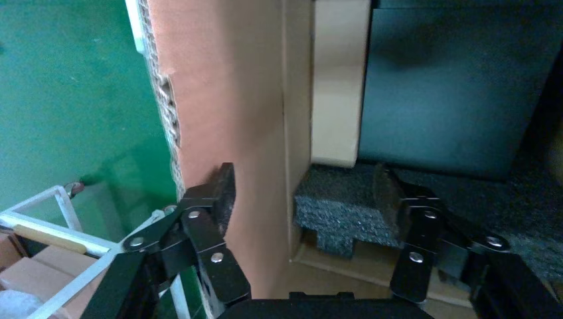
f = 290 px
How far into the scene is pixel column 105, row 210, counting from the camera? 1408 millimeters
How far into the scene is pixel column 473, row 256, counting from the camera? 102 millimeters
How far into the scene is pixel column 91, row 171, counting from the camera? 1277 millimeters
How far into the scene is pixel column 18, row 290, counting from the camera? 925 millimeters
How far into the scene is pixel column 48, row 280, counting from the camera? 925 millimeters
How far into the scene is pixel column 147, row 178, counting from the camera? 1178 millimeters
